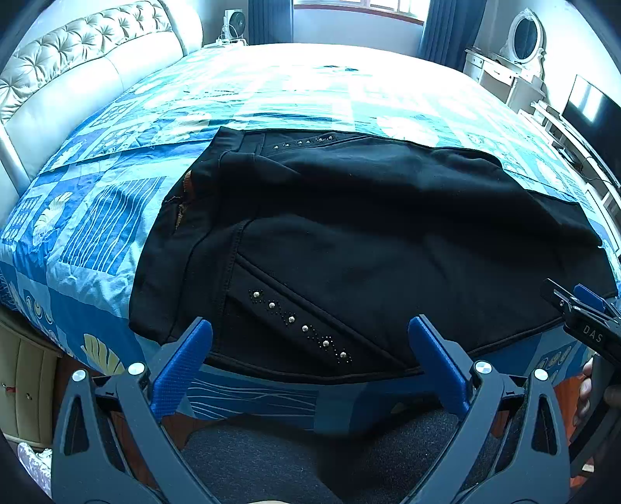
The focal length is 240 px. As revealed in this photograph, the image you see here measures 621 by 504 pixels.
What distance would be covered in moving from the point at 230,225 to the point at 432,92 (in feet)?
2.484

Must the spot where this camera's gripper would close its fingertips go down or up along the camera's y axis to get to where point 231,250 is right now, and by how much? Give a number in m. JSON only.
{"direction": "up", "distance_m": 0.035}

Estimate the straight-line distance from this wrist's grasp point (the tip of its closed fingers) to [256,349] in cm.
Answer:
6.3

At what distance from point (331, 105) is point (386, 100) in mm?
157

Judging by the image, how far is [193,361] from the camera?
90mm

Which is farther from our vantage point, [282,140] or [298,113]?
[298,113]

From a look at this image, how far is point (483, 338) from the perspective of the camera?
16.0cm

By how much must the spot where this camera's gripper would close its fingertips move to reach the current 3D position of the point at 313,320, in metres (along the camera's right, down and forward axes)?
(0.002, 0.016, 0.040)

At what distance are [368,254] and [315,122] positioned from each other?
275 millimetres

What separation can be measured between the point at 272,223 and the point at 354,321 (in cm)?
11.0

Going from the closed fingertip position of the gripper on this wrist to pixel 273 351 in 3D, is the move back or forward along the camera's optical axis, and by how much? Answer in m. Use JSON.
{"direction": "forward", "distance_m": 0.032}

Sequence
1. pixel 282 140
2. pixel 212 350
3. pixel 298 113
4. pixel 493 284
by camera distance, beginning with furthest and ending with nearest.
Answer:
pixel 298 113, pixel 282 140, pixel 493 284, pixel 212 350

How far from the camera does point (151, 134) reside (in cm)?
37.1

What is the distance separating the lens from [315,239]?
0.206 m

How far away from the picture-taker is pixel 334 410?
0.643 feet

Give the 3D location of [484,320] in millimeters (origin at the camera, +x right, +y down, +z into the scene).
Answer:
(159, 64, 169)

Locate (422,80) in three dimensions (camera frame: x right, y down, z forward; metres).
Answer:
(0.421, -0.640, 0.655)

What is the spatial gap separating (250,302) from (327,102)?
1.410 feet

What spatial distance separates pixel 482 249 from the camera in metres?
0.212

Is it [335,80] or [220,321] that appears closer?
[220,321]

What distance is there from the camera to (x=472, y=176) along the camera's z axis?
0.800 ft

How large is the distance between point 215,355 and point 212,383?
0.194 ft

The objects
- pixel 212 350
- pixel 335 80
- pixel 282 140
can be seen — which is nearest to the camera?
pixel 212 350

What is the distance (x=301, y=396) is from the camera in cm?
18.9

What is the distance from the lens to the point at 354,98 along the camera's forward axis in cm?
45.0

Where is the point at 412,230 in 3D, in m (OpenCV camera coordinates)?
(0.101, -0.020, 0.221)

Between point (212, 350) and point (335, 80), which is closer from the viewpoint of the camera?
point (212, 350)
